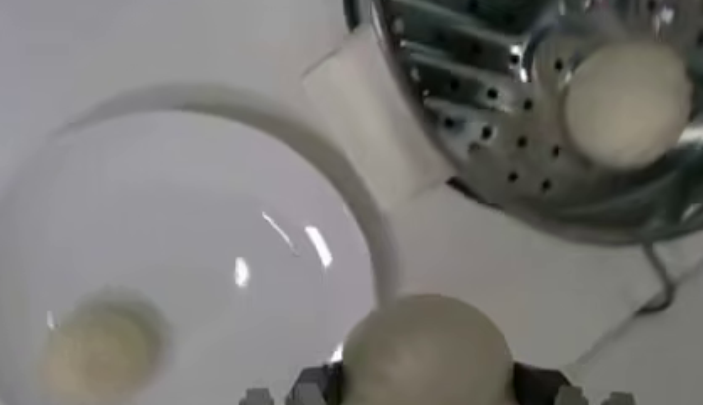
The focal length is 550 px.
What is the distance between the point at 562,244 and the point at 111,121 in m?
0.40

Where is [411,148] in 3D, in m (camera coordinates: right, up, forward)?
(0.031, 0.027, 0.280)

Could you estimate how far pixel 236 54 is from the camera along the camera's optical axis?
451 millimetres

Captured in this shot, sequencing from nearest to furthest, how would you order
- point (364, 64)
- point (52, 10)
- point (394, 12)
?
point (364, 64) → point (394, 12) → point (52, 10)

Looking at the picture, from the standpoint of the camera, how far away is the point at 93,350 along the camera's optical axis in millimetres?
450

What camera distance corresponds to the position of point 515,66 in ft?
1.09

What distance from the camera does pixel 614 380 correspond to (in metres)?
0.55

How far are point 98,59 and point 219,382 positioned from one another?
0.915 ft

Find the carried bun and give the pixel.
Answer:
(426, 358)

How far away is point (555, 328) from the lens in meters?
0.53

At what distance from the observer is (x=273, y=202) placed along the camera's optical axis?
46.2 cm

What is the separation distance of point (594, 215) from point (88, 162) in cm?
36.4

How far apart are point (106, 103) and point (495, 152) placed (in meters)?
0.30

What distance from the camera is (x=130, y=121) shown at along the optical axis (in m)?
0.43

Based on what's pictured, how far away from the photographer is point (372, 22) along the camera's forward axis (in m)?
0.26

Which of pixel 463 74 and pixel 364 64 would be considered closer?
pixel 364 64

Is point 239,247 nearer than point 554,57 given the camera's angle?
No

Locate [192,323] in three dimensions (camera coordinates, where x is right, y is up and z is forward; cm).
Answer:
(-13.4, -10.4, 47.6)
